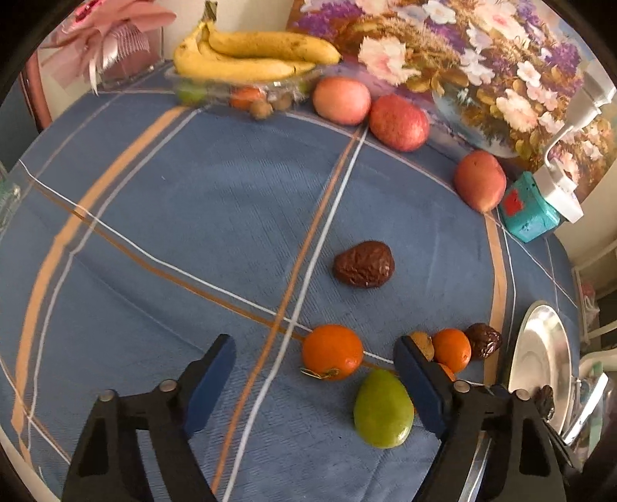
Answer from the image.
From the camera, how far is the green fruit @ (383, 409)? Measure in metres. 0.117 metres
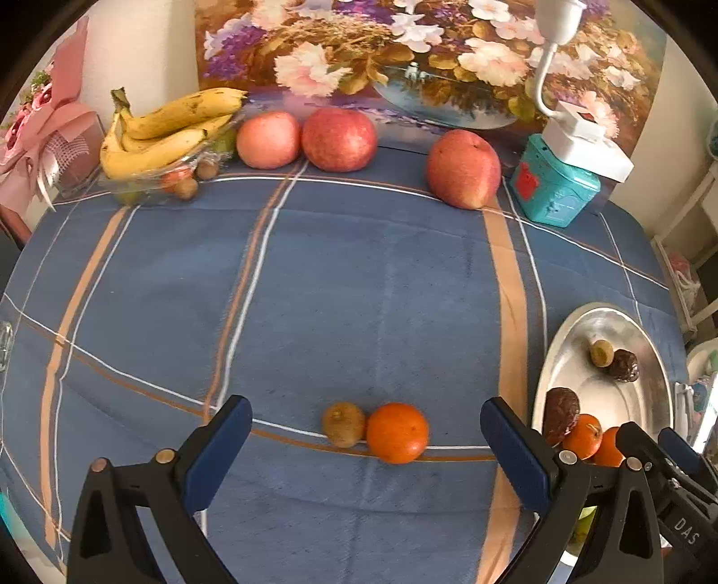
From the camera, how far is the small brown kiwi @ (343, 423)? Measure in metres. 0.144 metres
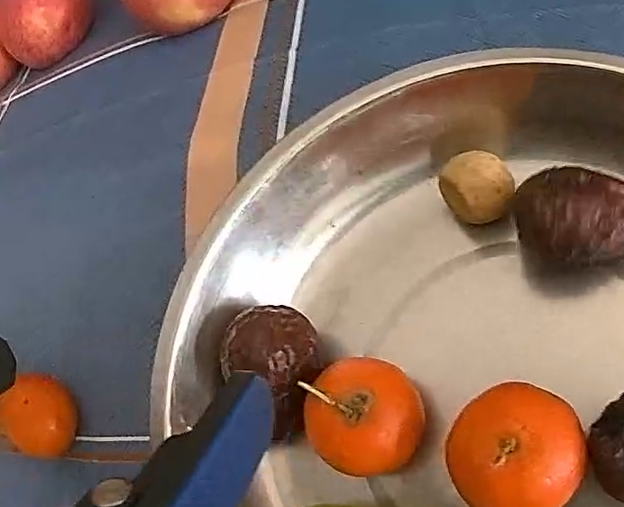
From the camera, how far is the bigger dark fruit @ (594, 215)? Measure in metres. 0.148 metres
